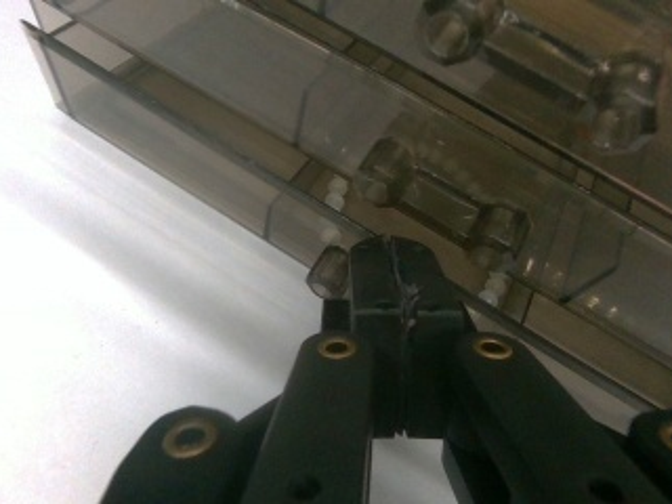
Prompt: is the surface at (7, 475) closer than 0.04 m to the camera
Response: no

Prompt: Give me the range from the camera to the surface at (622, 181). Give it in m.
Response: Depth: 0.074 m.

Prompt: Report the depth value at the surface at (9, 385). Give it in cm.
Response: Depth: 10.8 cm.

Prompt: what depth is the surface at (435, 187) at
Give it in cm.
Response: I'd say 9.1 cm.

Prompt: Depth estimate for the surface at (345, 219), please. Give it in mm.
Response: Close to 96 mm.

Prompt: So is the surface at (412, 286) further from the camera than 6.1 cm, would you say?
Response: yes

